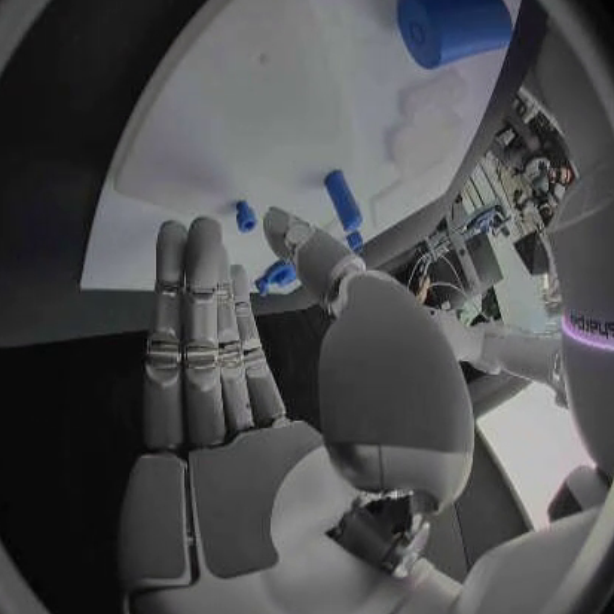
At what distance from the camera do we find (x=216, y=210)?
0.407 feet

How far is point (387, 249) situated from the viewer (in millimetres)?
537

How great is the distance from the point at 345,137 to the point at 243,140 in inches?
2.88

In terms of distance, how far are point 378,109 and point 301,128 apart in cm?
6.0

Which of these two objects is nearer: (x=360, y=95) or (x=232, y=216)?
(x=360, y=95)

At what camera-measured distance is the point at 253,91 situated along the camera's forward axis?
0.224 feet

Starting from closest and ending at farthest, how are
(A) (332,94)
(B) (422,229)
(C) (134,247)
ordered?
(A) (332,94)
(C) (134,247)
(B) (422,229)

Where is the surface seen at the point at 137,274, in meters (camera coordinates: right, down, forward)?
(-0.151, -0.024, 0.137)

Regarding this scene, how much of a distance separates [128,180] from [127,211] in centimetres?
2.8

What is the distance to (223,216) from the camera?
134 millimetres

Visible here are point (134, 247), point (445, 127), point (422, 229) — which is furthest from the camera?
point (422, 229)

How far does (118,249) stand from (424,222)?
0.589 meters

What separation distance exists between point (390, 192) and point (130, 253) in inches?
11.03

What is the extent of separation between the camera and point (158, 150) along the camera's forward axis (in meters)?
0.065

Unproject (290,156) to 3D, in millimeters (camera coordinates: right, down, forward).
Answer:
(-9, -77, 114)

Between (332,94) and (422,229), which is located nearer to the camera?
(332,94)

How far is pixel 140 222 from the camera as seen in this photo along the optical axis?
97mm

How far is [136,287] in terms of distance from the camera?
151mm

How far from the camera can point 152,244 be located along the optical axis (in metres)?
0.121

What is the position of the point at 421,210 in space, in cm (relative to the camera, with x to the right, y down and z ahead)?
(23.9, -15.9, 35.9)

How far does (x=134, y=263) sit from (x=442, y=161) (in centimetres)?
34.9

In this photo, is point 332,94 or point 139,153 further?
point 332,94

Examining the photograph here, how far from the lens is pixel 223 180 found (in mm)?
105
